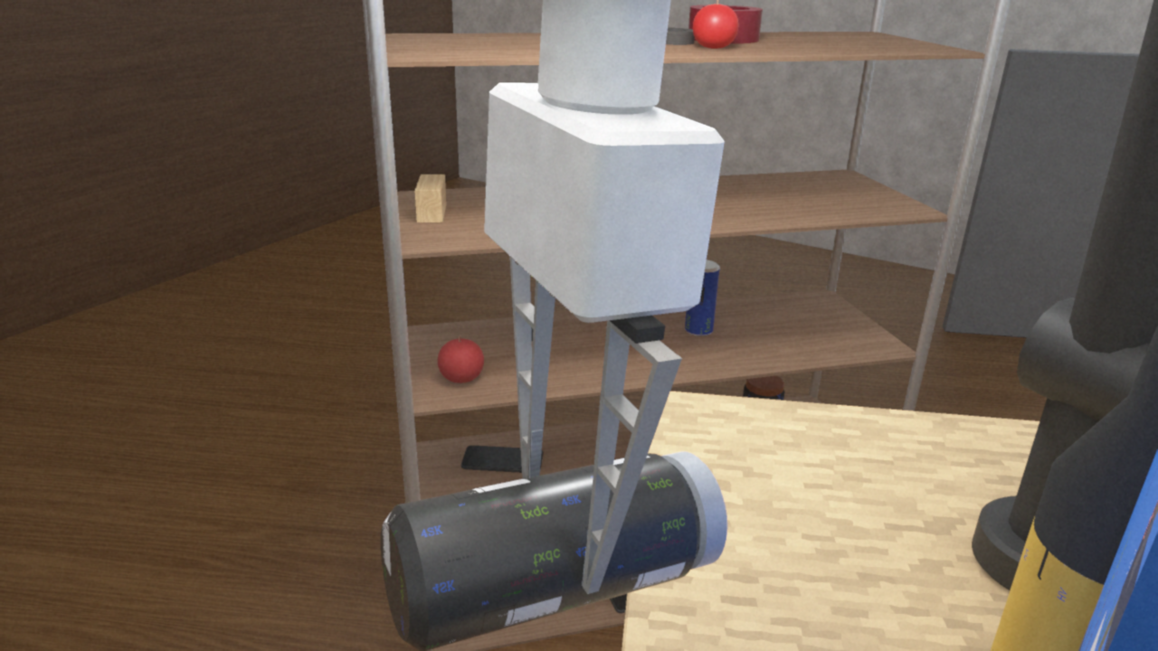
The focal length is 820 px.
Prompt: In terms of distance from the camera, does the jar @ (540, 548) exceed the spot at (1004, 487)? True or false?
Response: False

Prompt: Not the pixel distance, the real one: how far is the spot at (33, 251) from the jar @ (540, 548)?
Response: 282.7 cm

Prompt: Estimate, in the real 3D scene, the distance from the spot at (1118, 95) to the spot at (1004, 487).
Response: 218.1 cm

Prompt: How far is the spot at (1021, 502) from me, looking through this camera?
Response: 62.0 cm

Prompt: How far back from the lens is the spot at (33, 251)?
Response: 257.2 cm

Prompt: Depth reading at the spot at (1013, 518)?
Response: 63.2 cm

